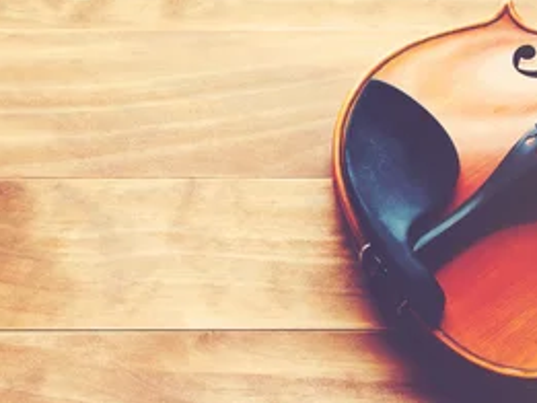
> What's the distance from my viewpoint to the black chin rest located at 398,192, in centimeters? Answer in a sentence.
The black chin rest located at 398,192 sits 73.1 centimeters from the camera.
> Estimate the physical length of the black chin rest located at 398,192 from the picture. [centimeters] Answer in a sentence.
Along its longest axis, the black chin rest located at 398,192 measures 12.6 centimeters.
